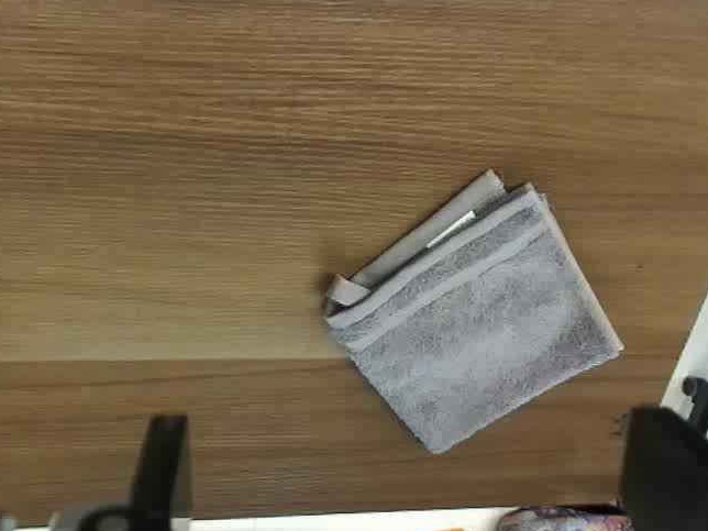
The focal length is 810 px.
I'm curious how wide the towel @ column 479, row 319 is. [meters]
0.177
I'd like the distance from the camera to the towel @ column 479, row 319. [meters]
0.612
